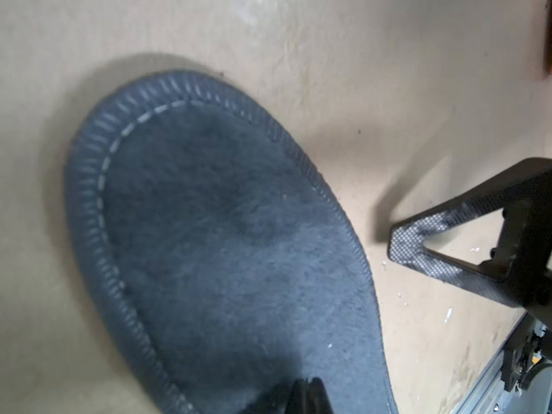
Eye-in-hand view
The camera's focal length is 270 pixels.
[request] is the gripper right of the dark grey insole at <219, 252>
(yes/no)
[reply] yes
